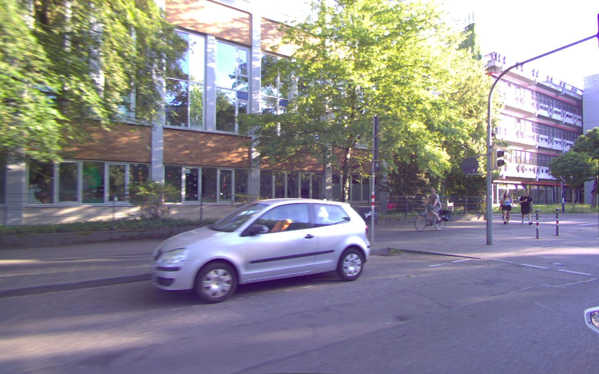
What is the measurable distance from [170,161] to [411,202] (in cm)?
1273

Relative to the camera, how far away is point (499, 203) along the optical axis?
1685 cm

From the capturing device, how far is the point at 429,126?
1026 cm

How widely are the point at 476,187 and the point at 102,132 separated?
20267 millimetres

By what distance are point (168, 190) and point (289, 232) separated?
7.73 metres

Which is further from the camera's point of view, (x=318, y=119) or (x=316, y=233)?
(x=318, y=119)

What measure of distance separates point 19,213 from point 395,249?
513 inches

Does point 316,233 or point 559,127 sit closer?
point 316,233

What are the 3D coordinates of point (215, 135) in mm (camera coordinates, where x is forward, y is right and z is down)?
(14753, -4163, -2474)

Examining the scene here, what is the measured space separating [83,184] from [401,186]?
15689mm

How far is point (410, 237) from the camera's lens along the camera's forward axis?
34.3 feet

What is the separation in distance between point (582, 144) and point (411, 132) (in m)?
30.9

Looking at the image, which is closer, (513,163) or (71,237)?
(71,237)

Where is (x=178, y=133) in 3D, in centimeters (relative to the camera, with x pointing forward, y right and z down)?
(1394, -559, -243)

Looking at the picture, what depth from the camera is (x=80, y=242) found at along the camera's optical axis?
8.60 metres

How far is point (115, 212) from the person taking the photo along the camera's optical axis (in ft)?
41.5

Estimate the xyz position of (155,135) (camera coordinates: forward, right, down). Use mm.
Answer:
(13347, -6372, -2245)

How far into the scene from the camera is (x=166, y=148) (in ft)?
44.8

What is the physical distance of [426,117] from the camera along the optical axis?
10665 millimetres

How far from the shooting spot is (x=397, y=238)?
33.7 feet

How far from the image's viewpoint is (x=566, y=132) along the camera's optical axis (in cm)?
5133

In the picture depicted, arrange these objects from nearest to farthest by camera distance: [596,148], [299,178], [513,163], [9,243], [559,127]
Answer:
[9,243] → [299,178] → [596,148] → [513,163] → [559,127]

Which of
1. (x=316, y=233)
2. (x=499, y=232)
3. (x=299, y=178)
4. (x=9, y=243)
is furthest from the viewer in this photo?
(x=299, y=178)
